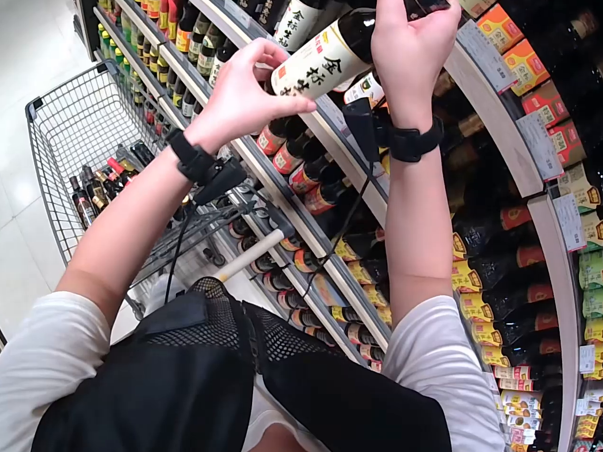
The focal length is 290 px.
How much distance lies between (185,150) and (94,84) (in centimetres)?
88.8

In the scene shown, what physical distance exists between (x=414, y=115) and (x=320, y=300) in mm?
970

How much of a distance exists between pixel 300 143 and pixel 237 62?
1.419 feet

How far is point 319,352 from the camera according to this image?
0.934ft

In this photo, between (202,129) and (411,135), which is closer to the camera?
(411,135)

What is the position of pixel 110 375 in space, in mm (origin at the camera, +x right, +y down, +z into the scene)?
(-139, 116, 165)

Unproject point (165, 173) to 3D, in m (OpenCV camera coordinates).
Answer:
(-0.141, -0.055, 0.279)

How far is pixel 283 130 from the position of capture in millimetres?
717

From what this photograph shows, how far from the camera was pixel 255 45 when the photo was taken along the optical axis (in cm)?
28.4

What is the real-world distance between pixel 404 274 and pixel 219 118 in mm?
283

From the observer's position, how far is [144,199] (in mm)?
271

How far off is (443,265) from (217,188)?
0.291m

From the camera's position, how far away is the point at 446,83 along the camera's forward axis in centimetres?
36.2

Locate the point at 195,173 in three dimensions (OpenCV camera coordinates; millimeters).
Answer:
(-114, -57, 296)

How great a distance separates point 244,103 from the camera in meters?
0.289

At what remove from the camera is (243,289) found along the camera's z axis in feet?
5.277

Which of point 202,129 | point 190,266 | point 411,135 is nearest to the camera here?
point 411,135

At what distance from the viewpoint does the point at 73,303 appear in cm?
20.5

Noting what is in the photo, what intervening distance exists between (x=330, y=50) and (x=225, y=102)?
12.5 cm

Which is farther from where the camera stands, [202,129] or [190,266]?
[190,266]

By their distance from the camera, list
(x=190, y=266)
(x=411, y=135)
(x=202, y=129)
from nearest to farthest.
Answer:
1. (x=411, y=135)
2. (x=202, y=129)
3. (x=190, y=266)

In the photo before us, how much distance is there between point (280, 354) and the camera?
27.7cm
